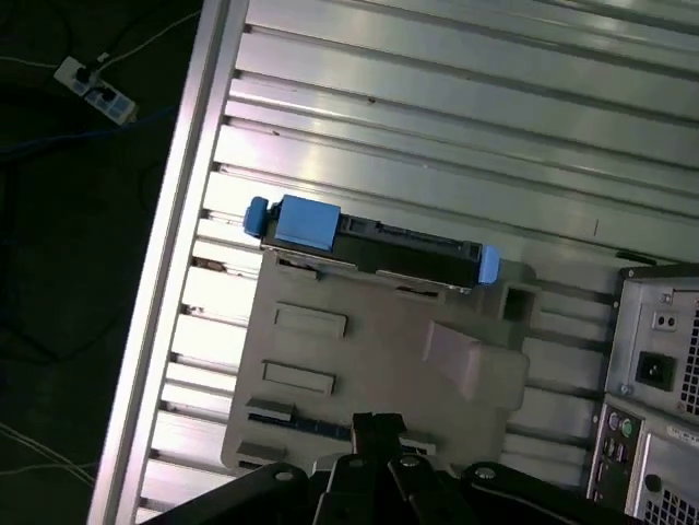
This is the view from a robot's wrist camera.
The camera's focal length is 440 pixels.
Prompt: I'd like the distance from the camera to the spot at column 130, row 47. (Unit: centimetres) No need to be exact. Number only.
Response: 119

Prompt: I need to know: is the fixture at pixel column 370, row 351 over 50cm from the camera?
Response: No

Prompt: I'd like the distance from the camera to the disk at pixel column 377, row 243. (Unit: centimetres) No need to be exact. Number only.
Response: 20

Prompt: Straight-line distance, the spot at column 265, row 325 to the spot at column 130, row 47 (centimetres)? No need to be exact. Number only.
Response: 120

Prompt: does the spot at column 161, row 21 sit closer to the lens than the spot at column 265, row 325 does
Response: No

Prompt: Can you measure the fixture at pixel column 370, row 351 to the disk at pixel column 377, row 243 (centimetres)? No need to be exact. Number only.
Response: 16

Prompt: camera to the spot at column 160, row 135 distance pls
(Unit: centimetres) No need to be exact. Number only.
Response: 119

